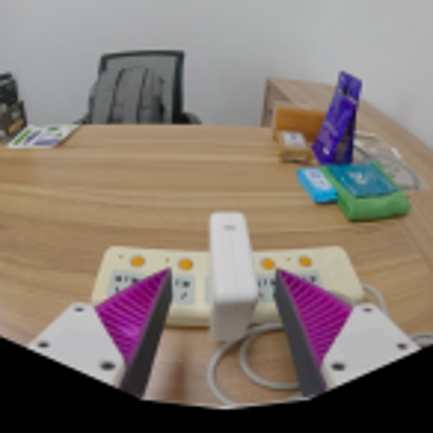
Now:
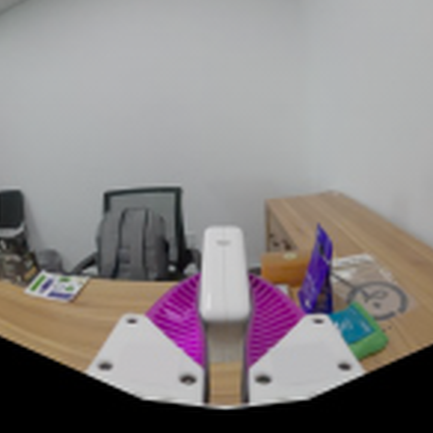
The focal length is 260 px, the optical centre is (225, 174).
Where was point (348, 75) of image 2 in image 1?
out of view
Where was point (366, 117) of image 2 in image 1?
[381, 19]
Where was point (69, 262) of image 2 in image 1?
hidden
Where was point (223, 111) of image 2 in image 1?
out of view
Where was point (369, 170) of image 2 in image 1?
[377, 68]
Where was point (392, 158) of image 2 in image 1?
[403, 61]
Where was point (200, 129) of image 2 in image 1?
[207, 4]
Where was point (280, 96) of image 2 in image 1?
out of view
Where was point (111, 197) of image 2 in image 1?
[108, 60]
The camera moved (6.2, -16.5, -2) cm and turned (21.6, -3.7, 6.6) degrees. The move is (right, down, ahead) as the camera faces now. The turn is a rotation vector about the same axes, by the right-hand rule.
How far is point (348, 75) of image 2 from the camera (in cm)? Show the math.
Match in image 1: out of view, so can't triangulate
Depth: about 115.0 cm
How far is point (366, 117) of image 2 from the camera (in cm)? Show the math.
Match in image 1: (381, 19)
Lens distortion: too large to triangulate
Depth: about 106.0 cm
